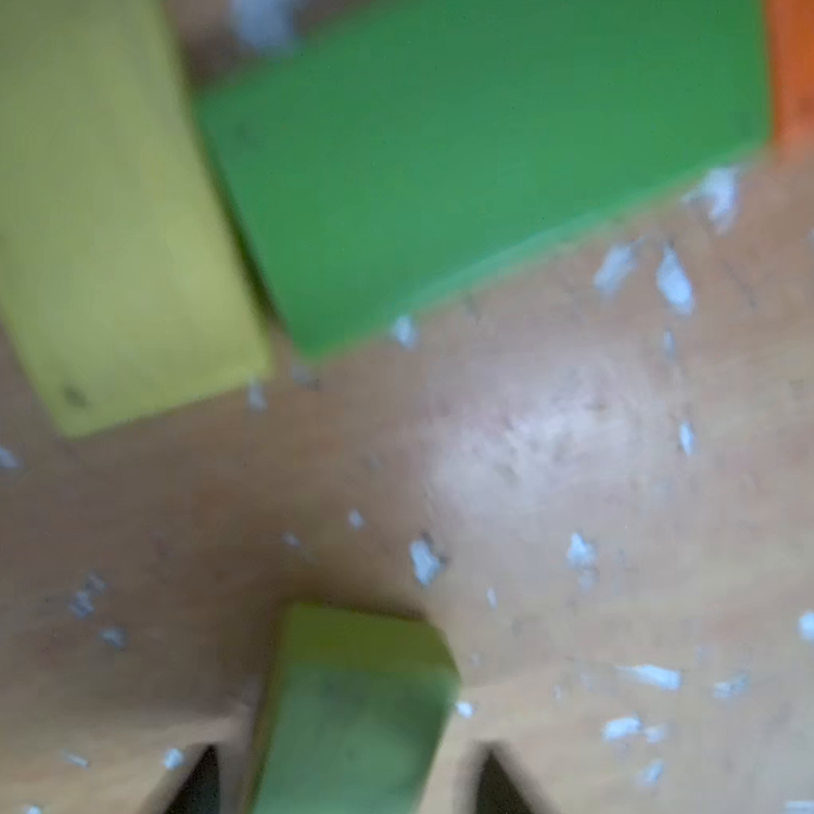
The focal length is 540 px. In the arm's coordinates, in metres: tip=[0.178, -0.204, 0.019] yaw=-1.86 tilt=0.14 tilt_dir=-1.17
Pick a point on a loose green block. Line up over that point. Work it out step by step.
Loose green block: pixel (341, 770)
Where the gripper would land: (337, 771)
Offset right in the picture ≈ -0.001 m
Offset up in the picture ≈ 0.009 m
Picture right, in the arm's axes = (cos(yaw), sin(yaw)) = (cos(-1.86), sin(-1.86)) = (-0.285, -0.958)
Picture up, in the arm's axes = (-sin(yaw), cos(yaw)) = (0.958, -0.285)
Move = offset right · picture right + offset up · picture up = -0.001 · (-0.285, -0.958) + 0.009 · (0.958, -0.285) = (0.009, -0.002) m
Target = tip + move = (0.178, -0.204) + (0.009, -0.002) = (0.187, -0.206) m
Distance to move = √(0.009² + (-0.002)²) = 0.009 m
Already lined up (within 0.02 m)? 0.009 < 0.02, so yes
